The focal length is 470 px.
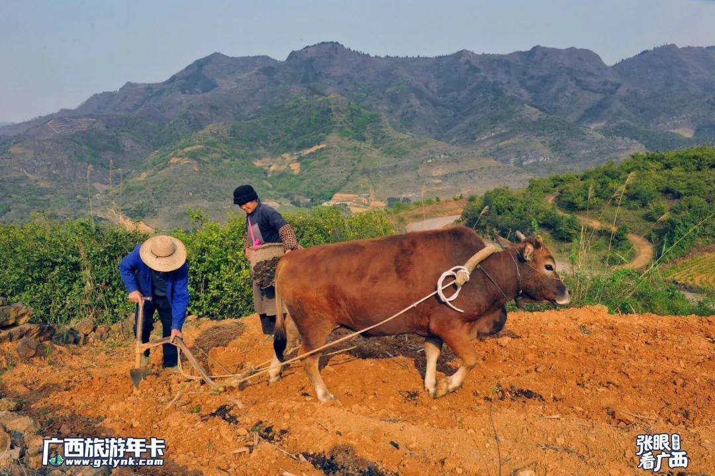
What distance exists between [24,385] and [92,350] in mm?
1778

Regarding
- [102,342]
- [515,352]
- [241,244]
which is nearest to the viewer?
[515,352]

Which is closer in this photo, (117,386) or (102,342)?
(117,386)

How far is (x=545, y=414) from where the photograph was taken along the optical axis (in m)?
5.00

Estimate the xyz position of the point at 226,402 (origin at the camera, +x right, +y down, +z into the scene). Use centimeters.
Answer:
(-150, 188, 543)

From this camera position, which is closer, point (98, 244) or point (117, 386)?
point (117, 386)

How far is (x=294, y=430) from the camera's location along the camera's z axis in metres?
4.80

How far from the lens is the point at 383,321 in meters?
5.22

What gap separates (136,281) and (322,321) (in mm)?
2347

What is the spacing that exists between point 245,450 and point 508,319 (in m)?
5.24

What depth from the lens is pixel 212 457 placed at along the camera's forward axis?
14.3ft

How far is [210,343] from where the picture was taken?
7.77m

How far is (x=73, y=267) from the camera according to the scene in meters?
9.18

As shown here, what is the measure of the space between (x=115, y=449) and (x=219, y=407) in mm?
1198

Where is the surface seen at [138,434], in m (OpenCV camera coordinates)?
(-2.21, 1.99, 4.78)

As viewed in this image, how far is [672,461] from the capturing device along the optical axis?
4188mm

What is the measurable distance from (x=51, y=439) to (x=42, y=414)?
1067 millimetres

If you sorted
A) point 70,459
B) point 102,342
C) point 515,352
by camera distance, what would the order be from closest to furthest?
point 70,459 < point 515,352 < point 102,342

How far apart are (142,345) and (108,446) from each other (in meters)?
1.19

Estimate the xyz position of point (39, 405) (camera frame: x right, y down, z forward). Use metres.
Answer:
(-3.63, 1.91, 5.41)

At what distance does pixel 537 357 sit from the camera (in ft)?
21.1

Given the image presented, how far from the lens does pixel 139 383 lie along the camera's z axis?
5645 mm
